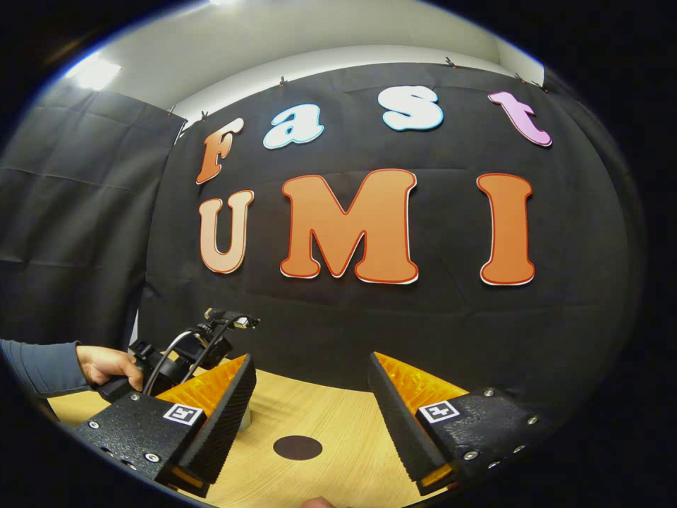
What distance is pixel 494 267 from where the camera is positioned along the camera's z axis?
0.40 meters

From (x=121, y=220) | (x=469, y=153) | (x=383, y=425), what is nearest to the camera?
(x=383, y=425)

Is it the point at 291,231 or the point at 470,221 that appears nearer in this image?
the point at 470,221

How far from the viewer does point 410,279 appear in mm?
467

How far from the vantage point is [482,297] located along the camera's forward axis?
41.1 centimetres

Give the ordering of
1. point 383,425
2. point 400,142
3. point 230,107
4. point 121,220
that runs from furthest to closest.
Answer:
1. point 230,107
2. point 121,220
3. point 400,142
4. point 383,425

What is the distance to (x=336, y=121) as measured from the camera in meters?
0.56

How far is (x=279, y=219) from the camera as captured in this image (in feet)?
1.94

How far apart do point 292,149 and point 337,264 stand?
41.1 centimetres

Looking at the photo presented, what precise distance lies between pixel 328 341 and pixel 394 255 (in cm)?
28.9

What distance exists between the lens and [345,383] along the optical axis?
1.706 ft

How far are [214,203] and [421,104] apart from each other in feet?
2.52

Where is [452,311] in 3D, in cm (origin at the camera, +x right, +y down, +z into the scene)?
(25.2, 13.7, 43.6)

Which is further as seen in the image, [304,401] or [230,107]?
[230,107]

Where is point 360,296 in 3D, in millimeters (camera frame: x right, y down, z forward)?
(51, 110, 511)

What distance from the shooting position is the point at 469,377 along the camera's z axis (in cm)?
41.0

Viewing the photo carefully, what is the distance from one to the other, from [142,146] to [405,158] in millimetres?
1134

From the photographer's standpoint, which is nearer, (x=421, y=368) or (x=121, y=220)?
(x=421, y=368)

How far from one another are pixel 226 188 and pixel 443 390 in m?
0.82

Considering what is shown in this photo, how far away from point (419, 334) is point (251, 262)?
1.639 feet

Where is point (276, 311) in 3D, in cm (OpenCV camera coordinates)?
(-16.7, 18.0, 59.0)

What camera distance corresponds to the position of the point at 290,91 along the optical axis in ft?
2.15

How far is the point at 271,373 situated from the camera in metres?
0.59
